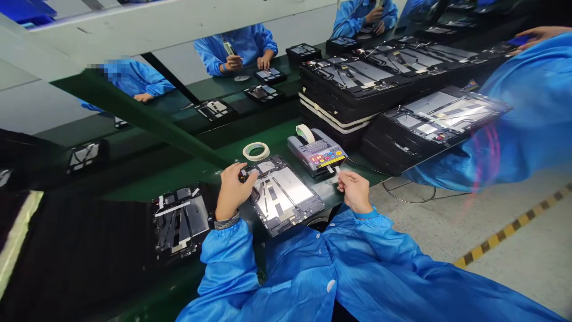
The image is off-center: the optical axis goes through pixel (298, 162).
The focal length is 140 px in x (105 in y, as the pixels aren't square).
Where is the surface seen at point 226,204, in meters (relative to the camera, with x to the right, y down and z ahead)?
(-0.151, 0.117, 0.292)

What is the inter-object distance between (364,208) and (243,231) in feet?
0.94

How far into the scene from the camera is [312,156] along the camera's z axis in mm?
378

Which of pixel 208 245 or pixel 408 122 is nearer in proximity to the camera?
pixel 208 245

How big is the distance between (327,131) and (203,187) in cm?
47.0

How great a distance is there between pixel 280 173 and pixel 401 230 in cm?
112.9

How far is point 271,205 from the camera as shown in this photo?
0.35 m

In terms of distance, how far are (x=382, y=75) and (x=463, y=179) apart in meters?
0.73

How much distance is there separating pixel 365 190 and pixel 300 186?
162 mm

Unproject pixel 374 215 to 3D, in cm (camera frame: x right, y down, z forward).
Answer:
(18.1, 16.9, 33.5)

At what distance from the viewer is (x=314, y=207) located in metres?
0.33

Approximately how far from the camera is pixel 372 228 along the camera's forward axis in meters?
0.33

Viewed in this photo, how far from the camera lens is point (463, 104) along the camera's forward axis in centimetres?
32.9

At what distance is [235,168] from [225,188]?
0.07m

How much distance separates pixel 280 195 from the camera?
0.36m

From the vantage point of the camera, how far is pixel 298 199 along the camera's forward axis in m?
0.35

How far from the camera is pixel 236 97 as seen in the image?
0.81 metres

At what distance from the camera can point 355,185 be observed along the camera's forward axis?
350 millimetres

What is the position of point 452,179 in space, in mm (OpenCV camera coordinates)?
(728, 105, 662)
